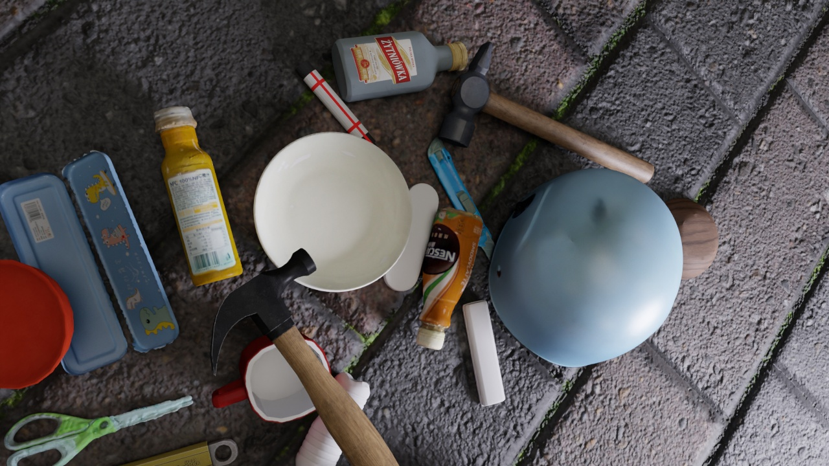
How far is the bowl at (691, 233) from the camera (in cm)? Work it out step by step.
Opposite edges: (680, 198), (697, 276)
Actual span ≈ 11.5 cm
Span in the image = √((697 - 680)² + (276 - 198)²) = 80 px
Focal length ≈ 590 px
Distance from the camera = focal length · actual span / span in the image = 590 · 11.5 / 80 = 84.8 cm
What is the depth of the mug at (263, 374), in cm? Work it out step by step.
Opposite edges: (212, 402), (328, 362)
Actual span ≈ 12.9 cm
Span in the image = √((328 - 212)² + (402 - 362)²) = 123 px
Distance from the camera = focal length · actual span / span in the image = 590 · 12.9 / 123 = 61.9 cm
